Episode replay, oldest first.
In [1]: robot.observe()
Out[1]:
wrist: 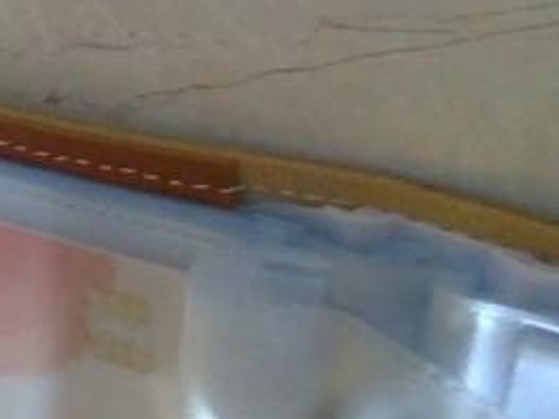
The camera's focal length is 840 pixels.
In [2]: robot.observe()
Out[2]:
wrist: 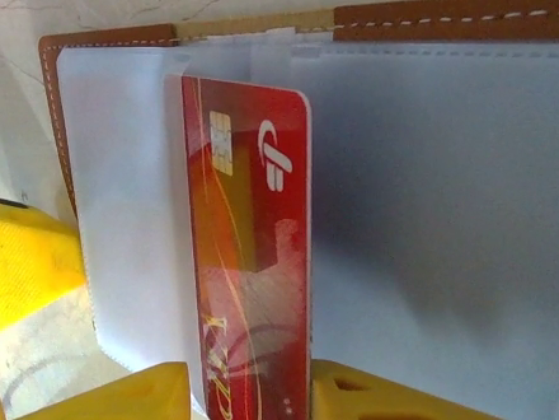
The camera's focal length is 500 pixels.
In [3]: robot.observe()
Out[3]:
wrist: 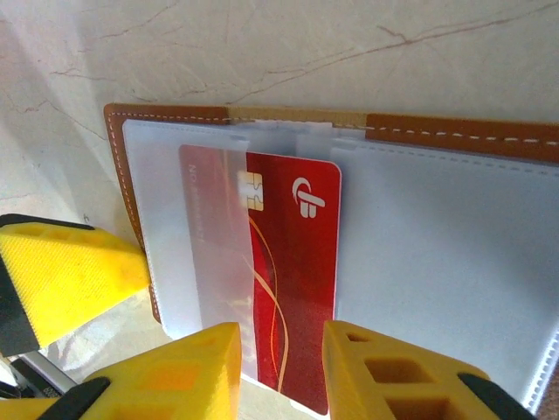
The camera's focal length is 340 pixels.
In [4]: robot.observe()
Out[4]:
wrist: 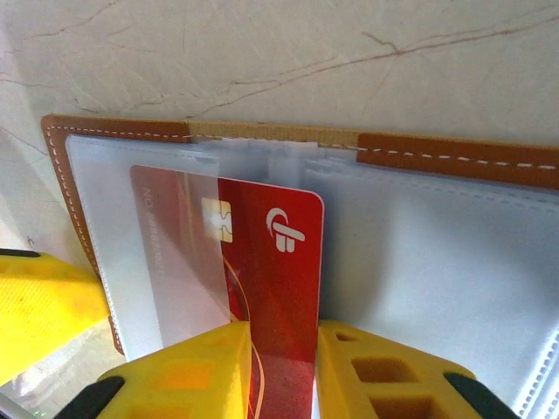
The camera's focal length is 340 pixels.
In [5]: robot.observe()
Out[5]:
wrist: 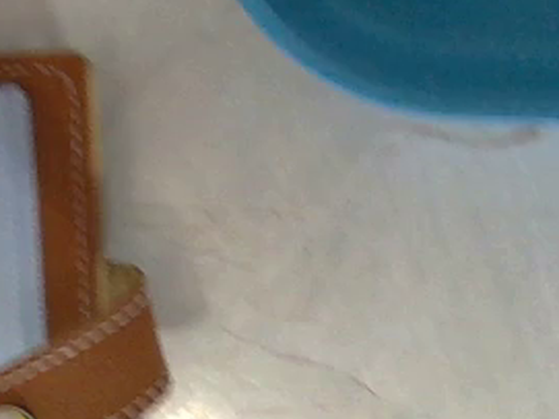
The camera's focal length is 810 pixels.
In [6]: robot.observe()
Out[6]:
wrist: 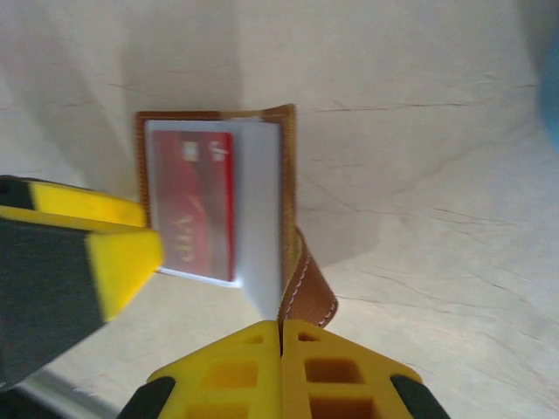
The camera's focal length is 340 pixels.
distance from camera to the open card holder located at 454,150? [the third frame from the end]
64 millimeters
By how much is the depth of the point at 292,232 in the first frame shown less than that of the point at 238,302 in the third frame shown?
30 millimeters
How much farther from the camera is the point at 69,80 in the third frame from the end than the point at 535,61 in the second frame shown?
35 millimeters
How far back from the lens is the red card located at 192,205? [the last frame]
203 millimeters
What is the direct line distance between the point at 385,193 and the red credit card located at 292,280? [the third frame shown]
38 millimeters
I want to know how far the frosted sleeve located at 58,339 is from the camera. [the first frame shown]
105 millimeters
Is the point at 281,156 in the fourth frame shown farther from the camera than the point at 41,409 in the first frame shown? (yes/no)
No
